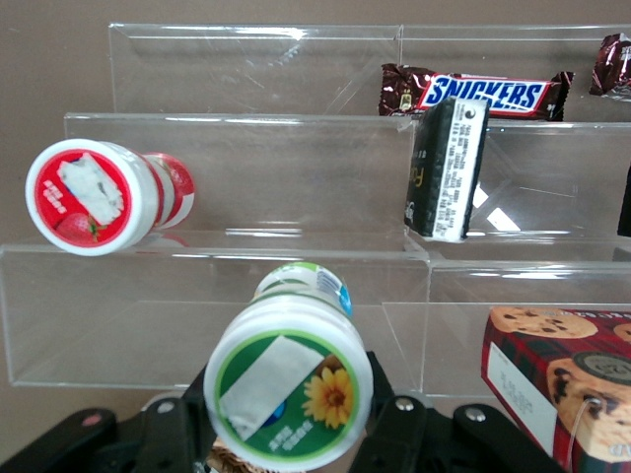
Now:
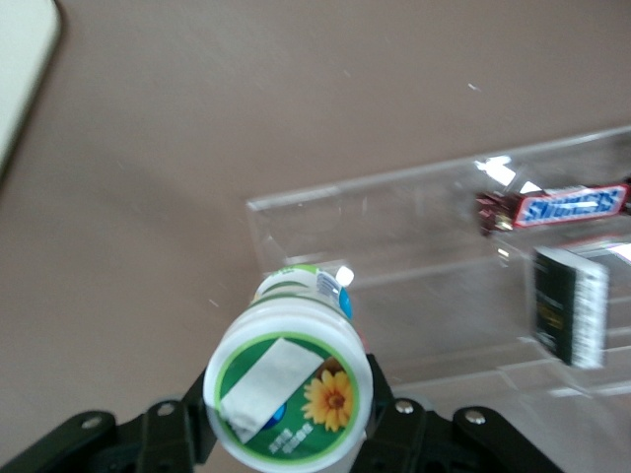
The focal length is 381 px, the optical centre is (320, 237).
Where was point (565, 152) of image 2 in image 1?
[499, 53]
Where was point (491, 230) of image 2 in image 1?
[393, 109]
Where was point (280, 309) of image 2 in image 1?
moved
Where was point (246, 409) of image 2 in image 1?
moved
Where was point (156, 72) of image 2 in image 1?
out of view
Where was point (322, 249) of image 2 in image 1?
[199, 105]
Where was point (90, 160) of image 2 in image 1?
out of view
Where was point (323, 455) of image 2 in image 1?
moved
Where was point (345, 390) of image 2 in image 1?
moved
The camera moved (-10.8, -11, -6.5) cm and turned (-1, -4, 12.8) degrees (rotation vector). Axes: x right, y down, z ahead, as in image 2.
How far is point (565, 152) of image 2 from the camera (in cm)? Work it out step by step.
In image 1: (499, 53)
Lens distortion: small
With the camera's turn undone = (499, 53) rotated by (1, 4, -12.8) degrees = (486, -1)
Disparity in y = -1 - 152 = -153 px
Pixels from centre = -1 - 237 = -238 px
Depth = (focal length × move down - pixels from centre × move ahead) / disparity = (381 × (-11) - (-238) × (-6.5)) / (-153) = (-4191 - 1547) / (-153) = -5738 / (-153) = 37.5 cm
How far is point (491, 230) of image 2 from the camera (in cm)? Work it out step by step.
In image 1: (393, 109)
Lens distortion: small
With the camera's turn undone = (393, 109) rotated by (1, 4, -12.8) degrees = (390, 84)
Disparity in y = 84 - 230 = -146 px
Pixels from centre = 84 - 237 = -153 px
Depth = (focal length × move down - pixels from centre × move ahead) / disparity = (381 × (-11) - (-153) × (-6.5)) / (-146) = (-4191 - 994.5) / (-146) = -5185.5 / (-146) = 35.5 cm
